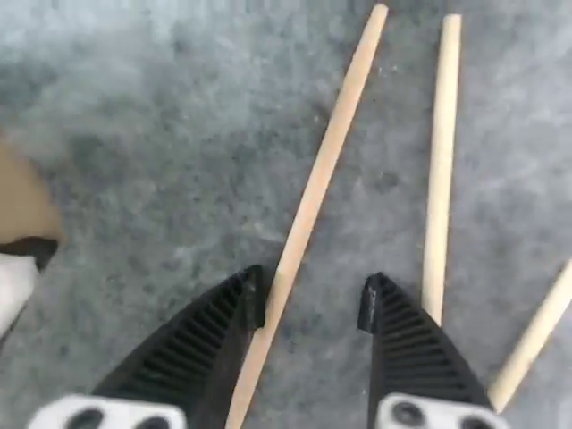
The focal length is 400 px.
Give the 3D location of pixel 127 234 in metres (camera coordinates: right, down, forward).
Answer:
(-0.047, 0.007, 0.124)

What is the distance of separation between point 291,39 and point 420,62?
0.038m

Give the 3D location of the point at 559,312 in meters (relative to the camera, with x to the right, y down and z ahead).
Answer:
(0.087, 0.032, 0.127)

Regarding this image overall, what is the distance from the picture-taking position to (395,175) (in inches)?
4.86

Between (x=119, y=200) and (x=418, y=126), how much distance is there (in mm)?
93

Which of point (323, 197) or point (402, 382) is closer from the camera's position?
point (402, 382)

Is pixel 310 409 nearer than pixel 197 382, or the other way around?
pixel 197 382

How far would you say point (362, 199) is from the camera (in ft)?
0.407

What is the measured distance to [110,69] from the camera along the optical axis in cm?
11.8

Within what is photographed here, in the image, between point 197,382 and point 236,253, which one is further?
point 236,253

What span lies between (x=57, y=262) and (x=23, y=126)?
0.041 m

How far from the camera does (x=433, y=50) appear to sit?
0.119 meters

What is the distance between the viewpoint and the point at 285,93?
4.73 inches

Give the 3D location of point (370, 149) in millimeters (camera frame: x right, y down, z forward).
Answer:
(27, -18, 122)

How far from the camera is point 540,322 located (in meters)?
0.128

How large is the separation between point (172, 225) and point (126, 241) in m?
0.015

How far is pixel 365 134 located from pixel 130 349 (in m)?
0.099

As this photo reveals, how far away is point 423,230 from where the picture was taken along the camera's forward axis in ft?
0.412

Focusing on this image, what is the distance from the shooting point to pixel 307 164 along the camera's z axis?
123mm

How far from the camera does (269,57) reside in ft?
0.390

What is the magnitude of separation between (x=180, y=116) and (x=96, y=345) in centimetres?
7.6
